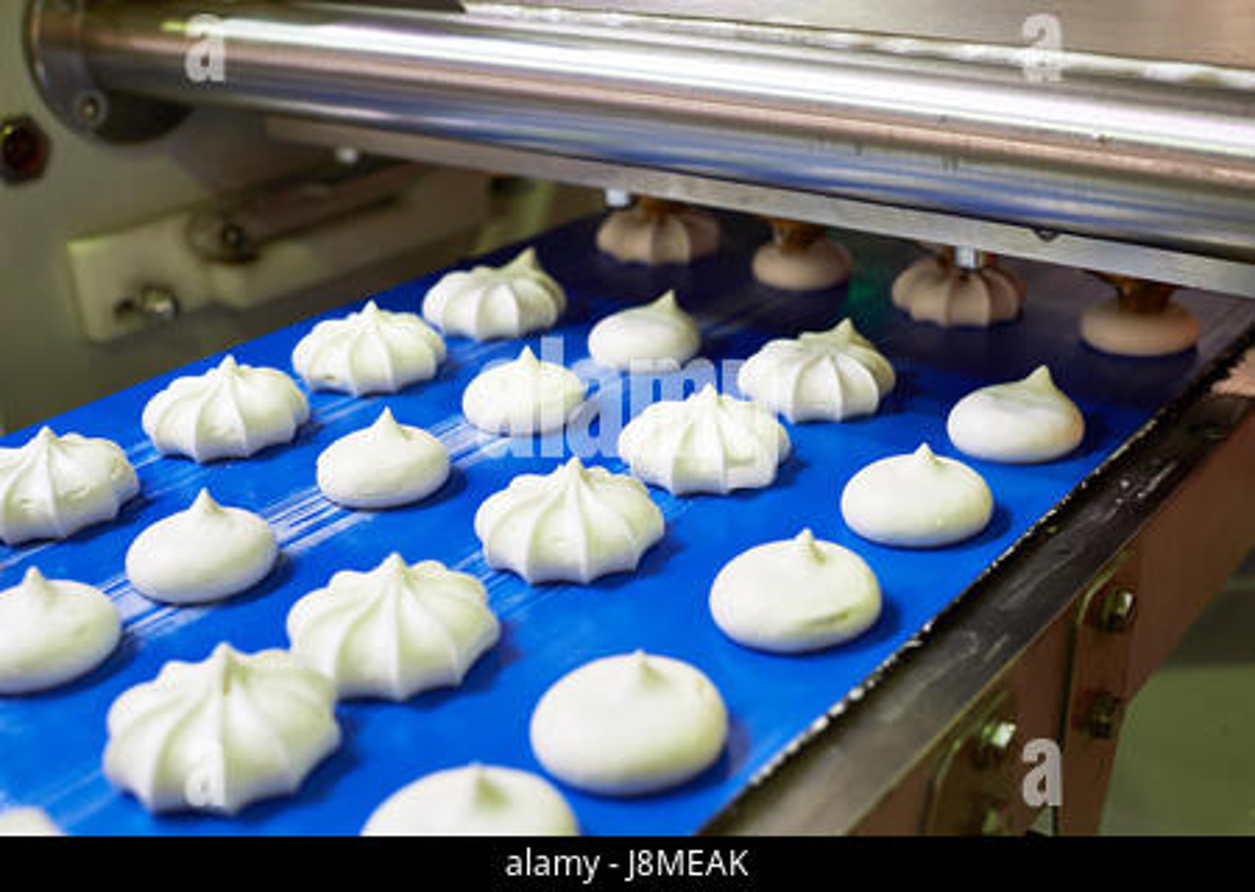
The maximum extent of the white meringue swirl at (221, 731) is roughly 5.4 centimetres.
